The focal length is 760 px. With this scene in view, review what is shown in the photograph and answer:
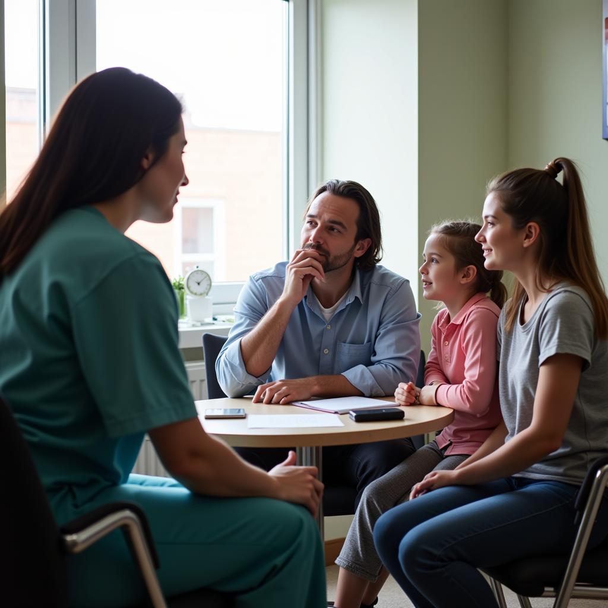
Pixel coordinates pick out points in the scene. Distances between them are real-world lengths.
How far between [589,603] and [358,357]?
3.89 feet

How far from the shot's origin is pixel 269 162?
11.3 feet

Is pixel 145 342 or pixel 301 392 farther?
pixel 301 392

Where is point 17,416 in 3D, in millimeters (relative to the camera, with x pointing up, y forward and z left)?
(-168, 1137, 428)

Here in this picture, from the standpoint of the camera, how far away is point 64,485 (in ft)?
3.82

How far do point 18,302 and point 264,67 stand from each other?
2529 millimetres

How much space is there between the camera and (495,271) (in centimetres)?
218

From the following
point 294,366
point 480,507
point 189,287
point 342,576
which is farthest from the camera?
point 189,287

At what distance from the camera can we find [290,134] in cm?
347

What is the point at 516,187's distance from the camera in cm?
180

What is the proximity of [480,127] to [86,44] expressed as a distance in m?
1.63

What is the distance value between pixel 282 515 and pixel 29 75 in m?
2.11

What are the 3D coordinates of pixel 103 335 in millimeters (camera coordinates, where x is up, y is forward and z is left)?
(-46, 1104, 290)

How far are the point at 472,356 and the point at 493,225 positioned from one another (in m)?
0.35

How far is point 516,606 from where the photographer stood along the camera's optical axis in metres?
2.51

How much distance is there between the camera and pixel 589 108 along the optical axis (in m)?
2.91

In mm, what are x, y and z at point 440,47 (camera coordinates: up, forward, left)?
(1043, 3094, -554)

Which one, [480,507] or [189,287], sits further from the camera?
[189,287]

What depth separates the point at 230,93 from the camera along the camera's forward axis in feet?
10.9

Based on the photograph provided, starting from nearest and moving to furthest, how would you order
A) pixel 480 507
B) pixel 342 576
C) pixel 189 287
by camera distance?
1. pixel 480 507
2. pixel 342 576
3. pixel 189 287

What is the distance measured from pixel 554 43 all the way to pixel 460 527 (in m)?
2.23

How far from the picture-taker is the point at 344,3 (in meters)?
3.31

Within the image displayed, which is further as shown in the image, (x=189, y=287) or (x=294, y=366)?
(x=189, y=287)
